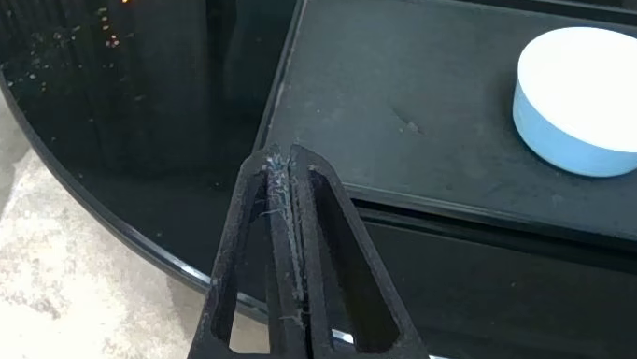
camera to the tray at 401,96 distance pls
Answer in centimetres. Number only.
48.2

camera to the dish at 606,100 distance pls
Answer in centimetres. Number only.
43.3

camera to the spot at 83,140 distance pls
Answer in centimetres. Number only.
42.7

